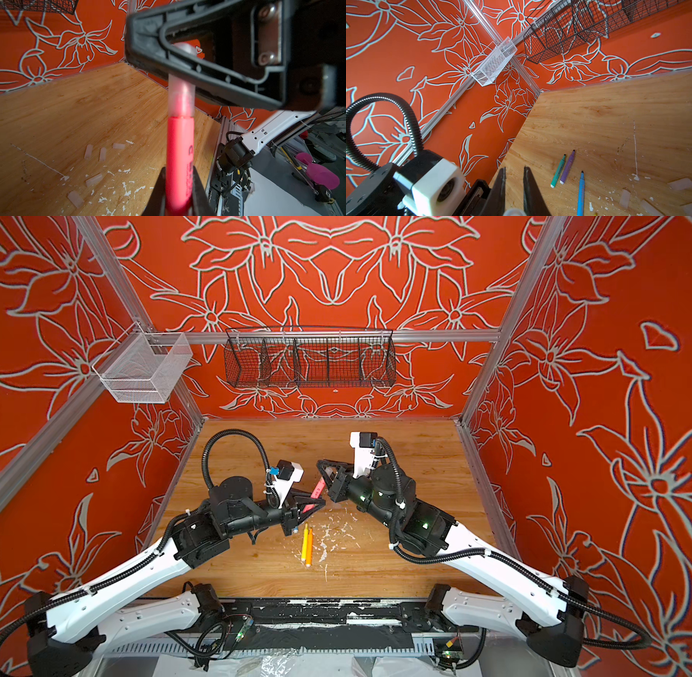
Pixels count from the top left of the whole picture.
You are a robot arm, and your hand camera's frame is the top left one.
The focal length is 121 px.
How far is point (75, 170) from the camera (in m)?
0.324
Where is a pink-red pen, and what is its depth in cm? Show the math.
Position in the image: (180, 149)
Edge pixels: (167, 144), (193, 145)
Apparent size = sqrt((193 - 167)^2 + (145 - 144)^2) = 26 px
Real size ≈ 1.4 cm
Distance = focal length * real size / apparent size = 121 * 1.4 / 26 = 6.5 cm
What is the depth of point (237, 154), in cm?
38.2
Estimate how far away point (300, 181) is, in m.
0.553
